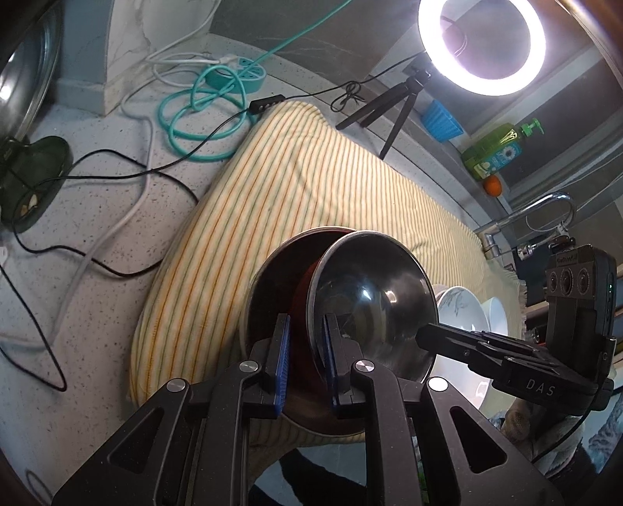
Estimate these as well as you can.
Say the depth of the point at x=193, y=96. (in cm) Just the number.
22.5

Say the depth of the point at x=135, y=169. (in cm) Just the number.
20.1

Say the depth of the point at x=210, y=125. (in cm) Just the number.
26.8

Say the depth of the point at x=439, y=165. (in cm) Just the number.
49.7

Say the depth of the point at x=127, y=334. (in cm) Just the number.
15.2

